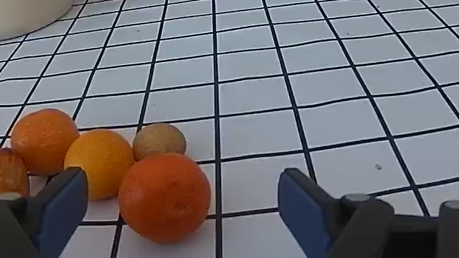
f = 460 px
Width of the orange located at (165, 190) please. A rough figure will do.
4 centimeters
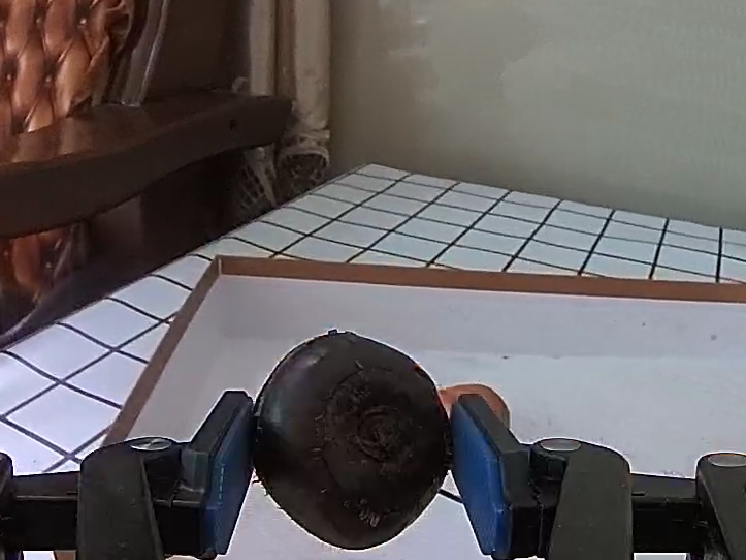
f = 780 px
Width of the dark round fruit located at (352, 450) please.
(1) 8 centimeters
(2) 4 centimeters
(2) 4 centimeters
